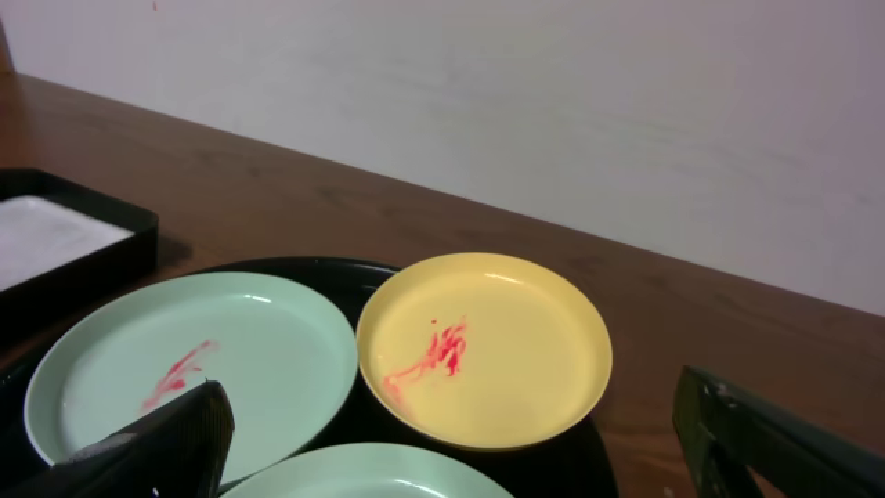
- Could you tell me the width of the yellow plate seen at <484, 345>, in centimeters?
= 18.1
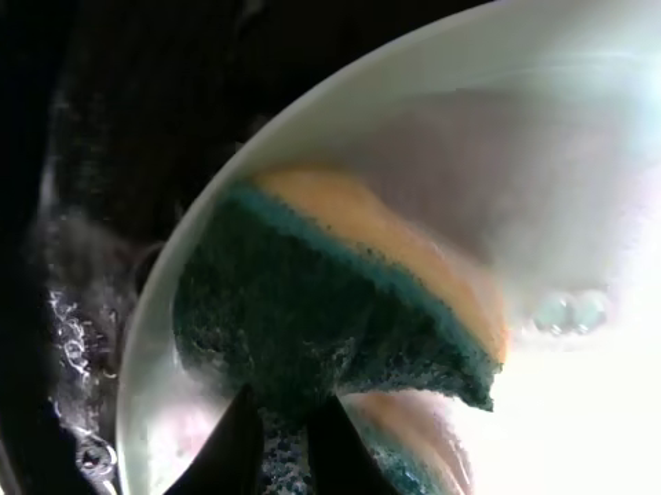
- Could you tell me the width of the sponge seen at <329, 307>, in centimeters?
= 4.7
